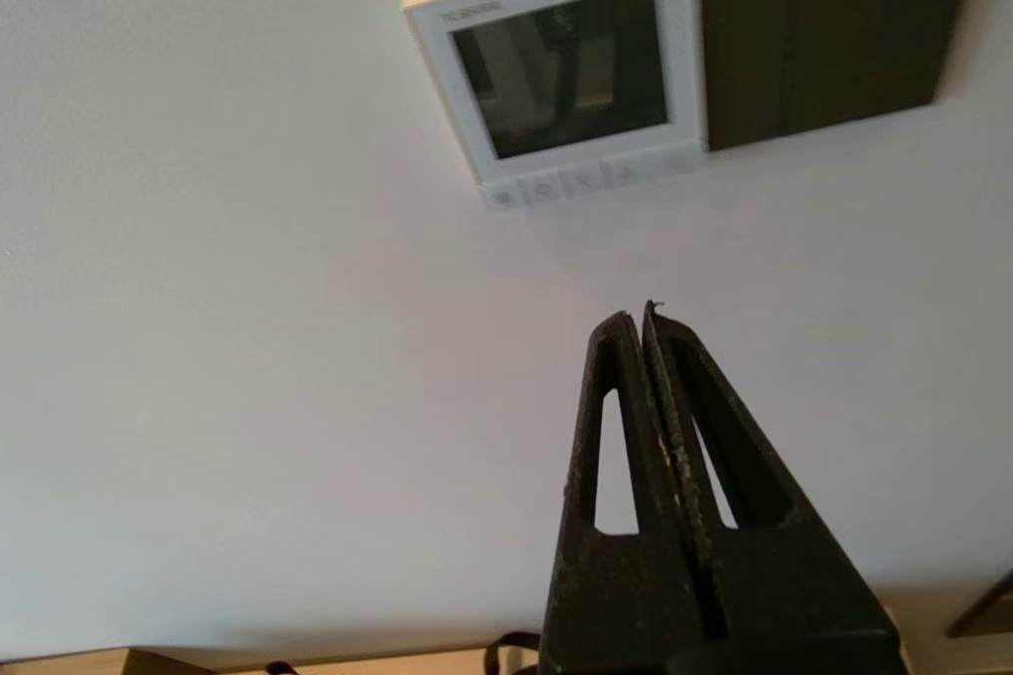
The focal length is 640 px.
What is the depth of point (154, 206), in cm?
27.6
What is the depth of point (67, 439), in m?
0.41
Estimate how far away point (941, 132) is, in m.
0.26
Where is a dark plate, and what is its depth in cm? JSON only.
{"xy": [818, 61], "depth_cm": 23.9}
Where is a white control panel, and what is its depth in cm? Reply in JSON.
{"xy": [565, 90], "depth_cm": 24.2}
